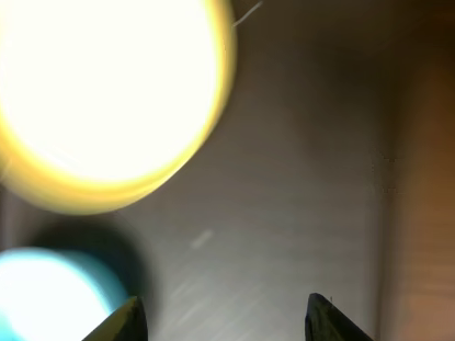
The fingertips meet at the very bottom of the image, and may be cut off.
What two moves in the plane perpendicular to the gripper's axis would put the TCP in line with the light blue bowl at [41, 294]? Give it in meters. The in-plane displacement from the gripper axis to the light blue bowl at [41, 294] amounts to 0.131 m left and 0.102 m down.
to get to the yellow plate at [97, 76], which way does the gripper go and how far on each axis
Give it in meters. I can touch the yellow plate at [97, 76] with my fingertips by moving 0.090 m left, 0.043 m up and 0.196 m forward.
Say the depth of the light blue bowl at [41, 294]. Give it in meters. Judging by eye, the light blue bowl at [41, 294] is 0.259 m from the camera.
